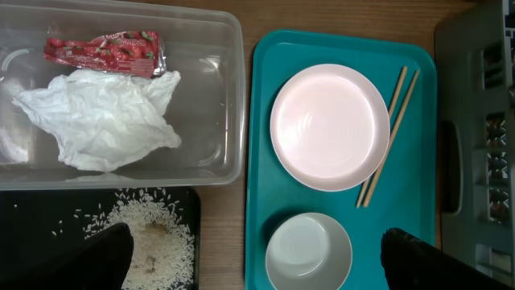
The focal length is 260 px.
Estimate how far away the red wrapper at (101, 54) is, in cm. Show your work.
Real size: about 13.3 cm
Edges: (43, 54), (162, 54)
Apparent size = 162 - 43 = 119 px
Distance = focal length * real size / apparent size = 260 * 13.3 / 119 = 29.1 cm
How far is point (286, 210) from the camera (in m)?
0.390
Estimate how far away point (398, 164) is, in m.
0.424
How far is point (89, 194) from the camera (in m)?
0.345
